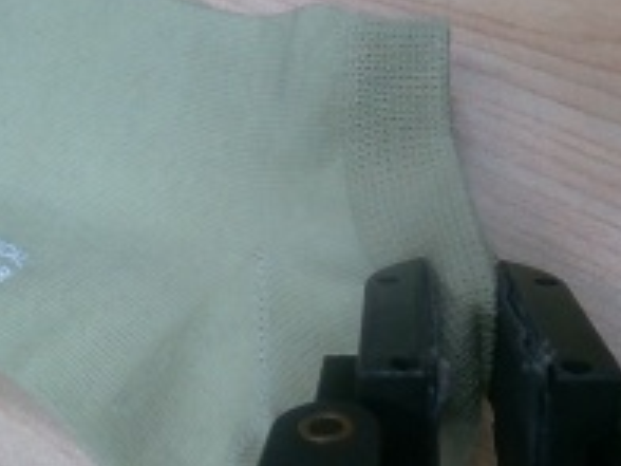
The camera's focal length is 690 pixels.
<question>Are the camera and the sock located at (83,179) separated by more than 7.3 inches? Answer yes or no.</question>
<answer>no</answer>
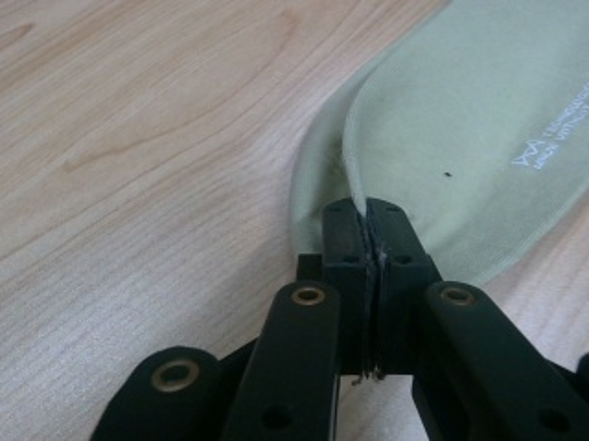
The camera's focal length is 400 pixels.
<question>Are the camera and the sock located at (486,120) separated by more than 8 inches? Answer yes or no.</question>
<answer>no</answer>
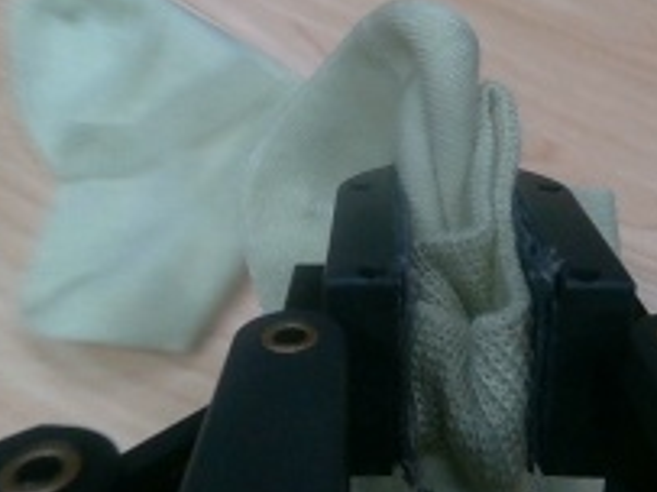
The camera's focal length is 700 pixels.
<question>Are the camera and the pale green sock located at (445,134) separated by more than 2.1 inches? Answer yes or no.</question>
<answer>yes</answer>
